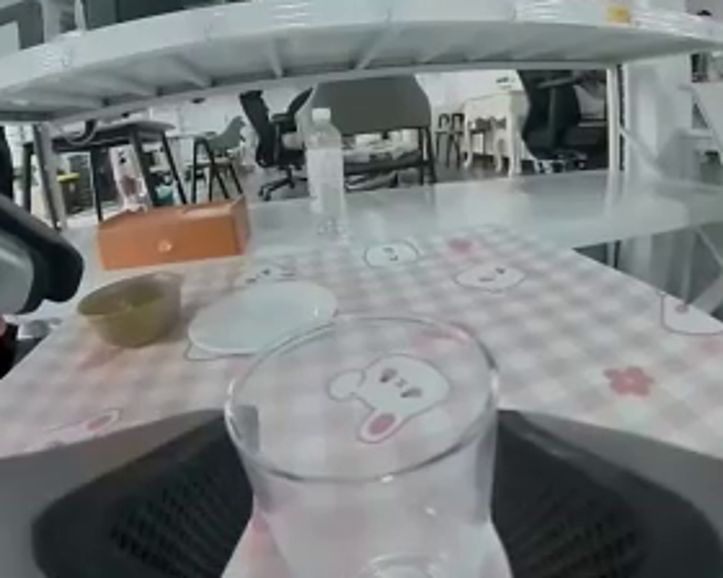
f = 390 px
What depth would a depth sensor at the camera report for the point at x=448, y=119, in cm? Tell me briefly.
Answer:
The camera is 386 centimeters from the point at x=448, y=119.
Give me the depth of the point at x=228, y=473. Use cm. Tell me briefly.
Answer:
Around 9 centimeters.
Of the point at x=166, y=347 and the point at x=318, y=73, which is a longer way from the camera? Tell me briefly.
Answer:
My answer is the point at x=318, y=73.
Which sits in front relative to the camera, the point at x=78, y=411 or the point at x=282, y=70? Tell me briefly.
Answer:
The point at x=78, y=411, it seems.
So how far away from us is the point at x=504, y=571 in this picture, in cm? Tell me briefly.
Answer:
Approximately 15 centimeters.
How far is the point at x=318, y=73 to the point at x=166, y=347, in cm? Tell me briefly.
Answer:
About 92 centimeters.
What's the 3D distance the point at x=282, y=70 to the point at x=504, y=571, in cm? Tell me briefly.
Answer:
It's about 110 centimeters.
